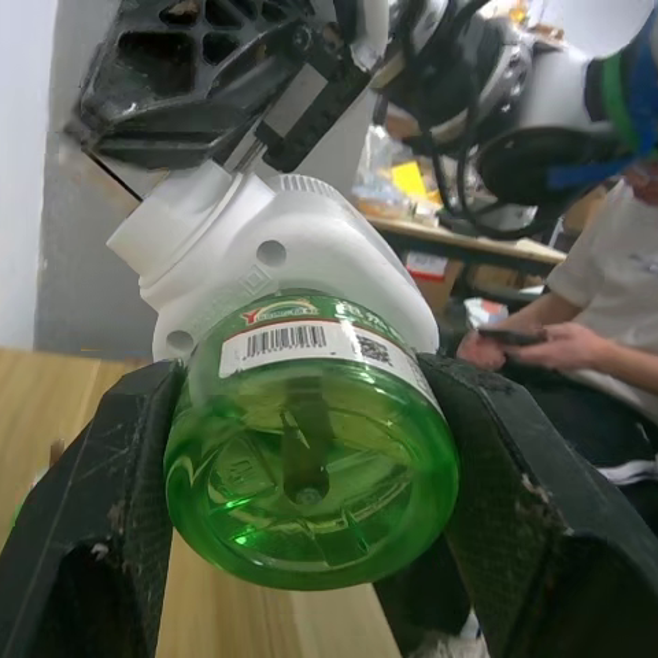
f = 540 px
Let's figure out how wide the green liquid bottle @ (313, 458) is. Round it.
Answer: Approx. 4 centimeters.
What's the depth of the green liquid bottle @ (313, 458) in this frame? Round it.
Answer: Approx. 7 centimeters.
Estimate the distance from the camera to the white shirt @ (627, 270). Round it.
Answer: Approx. 97 centimeters.
